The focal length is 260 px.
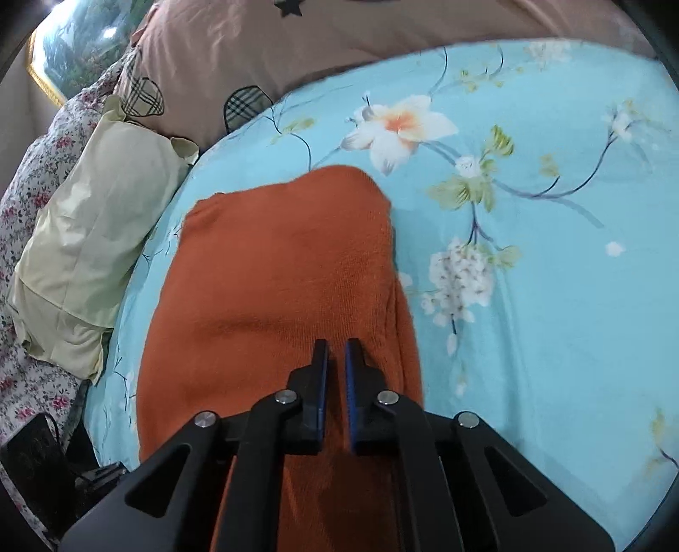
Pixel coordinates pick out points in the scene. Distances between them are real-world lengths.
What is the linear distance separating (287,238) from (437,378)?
0.385 ft

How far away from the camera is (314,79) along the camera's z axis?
305mm

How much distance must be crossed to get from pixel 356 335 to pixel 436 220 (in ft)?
0.315

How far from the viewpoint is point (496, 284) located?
0.121 metres

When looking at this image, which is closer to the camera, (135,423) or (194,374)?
(194,374)

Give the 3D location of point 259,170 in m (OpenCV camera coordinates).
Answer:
(-0.092, -0.132, 0.287)

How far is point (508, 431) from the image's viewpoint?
8.1cm

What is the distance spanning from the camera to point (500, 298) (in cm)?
11.6

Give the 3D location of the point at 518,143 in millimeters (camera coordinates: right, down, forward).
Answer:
(135, -100, 137)

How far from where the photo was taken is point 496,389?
0.315 ft

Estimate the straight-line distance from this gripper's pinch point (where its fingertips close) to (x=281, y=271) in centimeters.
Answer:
5.5

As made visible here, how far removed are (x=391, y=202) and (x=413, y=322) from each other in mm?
87

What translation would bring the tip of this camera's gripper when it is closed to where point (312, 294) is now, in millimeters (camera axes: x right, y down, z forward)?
(-13, -29, 3)

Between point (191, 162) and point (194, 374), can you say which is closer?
point (194, 374)

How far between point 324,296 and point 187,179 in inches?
19.51

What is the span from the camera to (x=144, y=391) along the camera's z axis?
0.155 m

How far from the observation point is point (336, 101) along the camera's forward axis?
0.868ft

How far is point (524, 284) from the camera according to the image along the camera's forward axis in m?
0.111

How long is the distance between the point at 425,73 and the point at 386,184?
0.169 m

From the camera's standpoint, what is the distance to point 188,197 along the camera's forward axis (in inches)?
15.73

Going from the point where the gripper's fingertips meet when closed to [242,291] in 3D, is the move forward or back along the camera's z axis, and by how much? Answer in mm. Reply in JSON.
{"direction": "forward", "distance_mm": 25}

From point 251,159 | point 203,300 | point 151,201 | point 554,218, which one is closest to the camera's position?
point 554,218

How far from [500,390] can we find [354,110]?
0.283m

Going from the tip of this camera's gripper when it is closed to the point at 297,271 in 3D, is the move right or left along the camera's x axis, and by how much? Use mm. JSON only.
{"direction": "left", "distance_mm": 22}

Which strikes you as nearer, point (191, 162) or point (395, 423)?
point (395, 423)

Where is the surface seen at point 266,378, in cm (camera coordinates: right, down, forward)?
(-3.5, 5.0, 12.2)

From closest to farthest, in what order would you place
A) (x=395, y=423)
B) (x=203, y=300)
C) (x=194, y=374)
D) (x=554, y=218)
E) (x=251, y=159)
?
(x=395, y=423)
(x=554, y=218)
(x=194, y=374)
(x=203, y=300)
(x=251, y=159)
